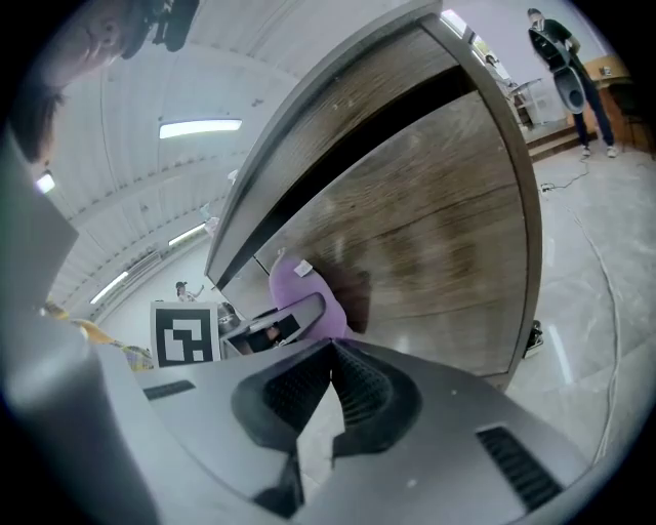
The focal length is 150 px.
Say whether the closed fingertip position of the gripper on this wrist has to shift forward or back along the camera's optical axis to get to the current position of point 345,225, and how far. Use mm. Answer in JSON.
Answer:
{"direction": "forward", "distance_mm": 63}

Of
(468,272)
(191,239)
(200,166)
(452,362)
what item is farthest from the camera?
(191,239)

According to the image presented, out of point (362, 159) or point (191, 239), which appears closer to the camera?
point (362, 159)

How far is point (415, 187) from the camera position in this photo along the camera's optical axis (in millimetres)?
119

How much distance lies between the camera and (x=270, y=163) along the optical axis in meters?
0.16

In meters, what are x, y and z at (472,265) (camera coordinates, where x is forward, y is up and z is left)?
(0.129, -0.002, -0.147)

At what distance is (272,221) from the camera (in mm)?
214

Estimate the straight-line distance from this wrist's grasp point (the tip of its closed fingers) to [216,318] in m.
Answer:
0.09

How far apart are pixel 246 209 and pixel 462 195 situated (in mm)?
272

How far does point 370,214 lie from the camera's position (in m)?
0.15

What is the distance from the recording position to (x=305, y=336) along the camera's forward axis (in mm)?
188

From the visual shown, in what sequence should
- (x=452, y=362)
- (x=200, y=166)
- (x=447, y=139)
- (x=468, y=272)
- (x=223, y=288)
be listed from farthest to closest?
(x=200, y=166), (x=223, y=288), (x=452, y=362), (x=468, y=272), (x=447, y=139)

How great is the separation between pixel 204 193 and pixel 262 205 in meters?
4.41

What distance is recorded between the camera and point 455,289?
0.15 meters

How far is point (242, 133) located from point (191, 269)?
4.02 m

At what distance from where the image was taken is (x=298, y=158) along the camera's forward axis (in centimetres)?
14.4

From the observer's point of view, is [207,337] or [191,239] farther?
[191,239]

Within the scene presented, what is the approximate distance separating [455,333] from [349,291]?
0.18 meters

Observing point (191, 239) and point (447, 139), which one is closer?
point (447, 139)

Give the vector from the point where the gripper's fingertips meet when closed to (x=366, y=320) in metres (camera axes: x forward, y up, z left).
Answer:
(0.144, -0.045, -0.067)

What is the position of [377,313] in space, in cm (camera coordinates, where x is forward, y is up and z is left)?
(23.0, -7.9, -7.3)

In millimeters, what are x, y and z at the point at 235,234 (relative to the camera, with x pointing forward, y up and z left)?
(268, 55, 184)

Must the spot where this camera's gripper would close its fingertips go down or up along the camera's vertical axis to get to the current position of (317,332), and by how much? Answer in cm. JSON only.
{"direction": "down", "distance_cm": 4.2}

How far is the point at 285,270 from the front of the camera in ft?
0.65

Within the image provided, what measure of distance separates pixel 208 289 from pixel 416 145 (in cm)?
561.2

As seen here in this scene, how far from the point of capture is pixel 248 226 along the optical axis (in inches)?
9.38

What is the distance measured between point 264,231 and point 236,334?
0.16 meters
